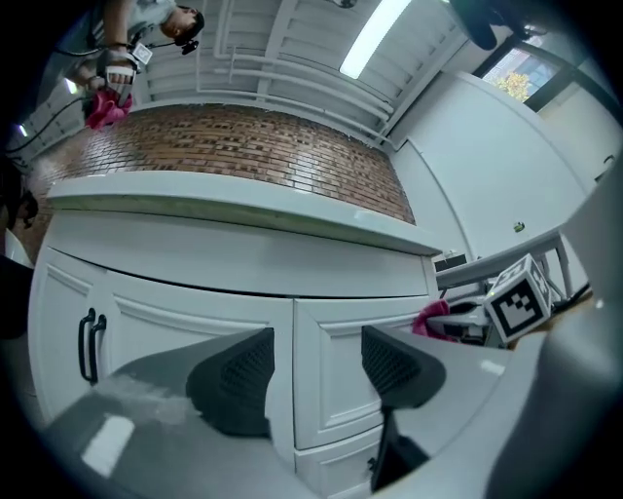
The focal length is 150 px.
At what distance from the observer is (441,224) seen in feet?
3.34

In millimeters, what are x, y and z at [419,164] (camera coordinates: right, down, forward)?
(1129, -934, 1244)

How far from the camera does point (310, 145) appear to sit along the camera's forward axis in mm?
1108

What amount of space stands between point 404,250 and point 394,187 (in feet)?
4.69

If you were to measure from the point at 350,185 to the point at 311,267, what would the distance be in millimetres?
1077

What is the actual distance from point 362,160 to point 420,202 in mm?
714

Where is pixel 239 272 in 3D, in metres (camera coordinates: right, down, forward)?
(-0.091, 0.026, 0.169)

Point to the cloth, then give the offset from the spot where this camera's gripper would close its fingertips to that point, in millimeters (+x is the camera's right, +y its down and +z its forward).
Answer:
(427, 313), offset (189, 54, 95)

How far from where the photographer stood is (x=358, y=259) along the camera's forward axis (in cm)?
23.4

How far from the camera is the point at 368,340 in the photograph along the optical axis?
0.263 feet

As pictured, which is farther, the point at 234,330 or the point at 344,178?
the point at 344,178

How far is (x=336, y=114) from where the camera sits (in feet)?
4.66

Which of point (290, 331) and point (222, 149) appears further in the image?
point (222, 149)

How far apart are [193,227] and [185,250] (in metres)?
0.03

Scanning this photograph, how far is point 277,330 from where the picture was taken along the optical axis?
6.31 inches

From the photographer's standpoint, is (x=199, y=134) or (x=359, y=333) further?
(x=199, y=134)

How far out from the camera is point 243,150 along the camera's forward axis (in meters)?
0.85

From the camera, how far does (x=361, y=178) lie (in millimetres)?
1182
